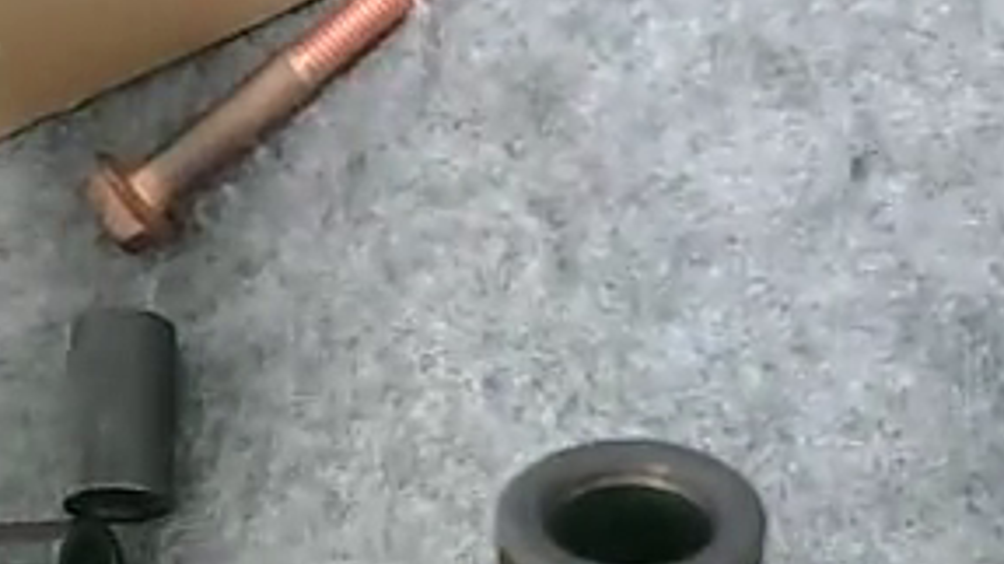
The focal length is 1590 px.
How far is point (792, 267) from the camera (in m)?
0.255
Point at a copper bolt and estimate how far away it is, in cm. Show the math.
Location: (134, 201)
Endpoints: (102, 220), (409, 12)
Span in the image = √((409 - 102)² + (220 - 12)²) = 371 px
Real span ≈ 6.7 cm
Depth = focal length · real span / span in the image = 1590 · 6.7 / 371 = 28.7 cm
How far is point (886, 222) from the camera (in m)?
0.252
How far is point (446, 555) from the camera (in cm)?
25.7
